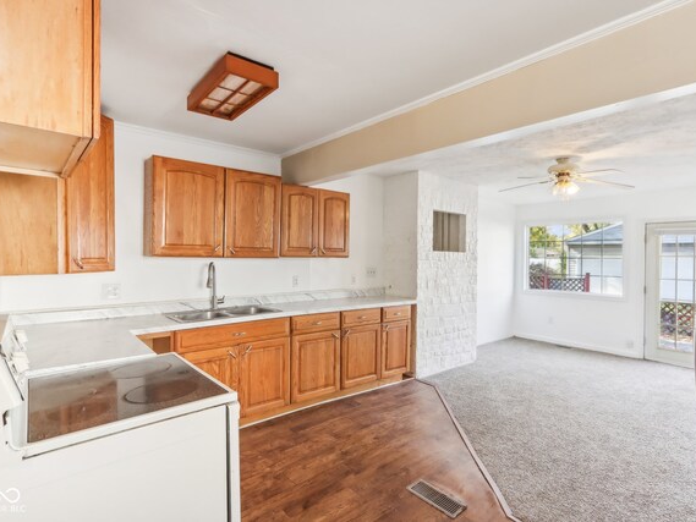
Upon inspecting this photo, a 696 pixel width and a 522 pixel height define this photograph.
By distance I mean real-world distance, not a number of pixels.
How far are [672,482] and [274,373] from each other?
9.19ft

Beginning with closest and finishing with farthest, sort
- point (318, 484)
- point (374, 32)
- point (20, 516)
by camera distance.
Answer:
point (20, 516) → point (374, 32) → point (318, 484)

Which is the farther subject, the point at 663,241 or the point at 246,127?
the point at 663,241

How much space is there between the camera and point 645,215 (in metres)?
5.05

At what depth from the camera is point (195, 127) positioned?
3132mm

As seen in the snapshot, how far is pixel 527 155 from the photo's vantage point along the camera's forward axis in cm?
346

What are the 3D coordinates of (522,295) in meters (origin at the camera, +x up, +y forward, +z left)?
(-0.59, 6.36, -3.02)

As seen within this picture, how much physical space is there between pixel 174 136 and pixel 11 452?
113 inches

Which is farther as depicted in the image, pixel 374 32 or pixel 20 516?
pixel 374 32

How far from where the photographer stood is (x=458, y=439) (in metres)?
2.81

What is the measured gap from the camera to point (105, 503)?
3.57 feet

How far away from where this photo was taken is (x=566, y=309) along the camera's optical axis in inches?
229

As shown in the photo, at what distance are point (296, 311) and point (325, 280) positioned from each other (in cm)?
93

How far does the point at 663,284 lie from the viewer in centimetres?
496

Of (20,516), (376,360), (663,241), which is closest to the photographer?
(20,516)

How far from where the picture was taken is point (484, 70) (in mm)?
2051

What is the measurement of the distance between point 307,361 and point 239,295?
2.99 feet

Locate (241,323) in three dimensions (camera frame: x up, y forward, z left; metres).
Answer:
(-0.48, 2.94, 0.82)

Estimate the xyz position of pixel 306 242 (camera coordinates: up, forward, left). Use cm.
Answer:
(18, 371, 41)

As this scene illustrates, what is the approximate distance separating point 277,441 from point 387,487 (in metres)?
0.93

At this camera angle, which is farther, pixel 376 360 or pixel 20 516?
pixel 376 360

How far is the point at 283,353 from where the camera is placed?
319 cm

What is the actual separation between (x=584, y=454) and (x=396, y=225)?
9.21ft
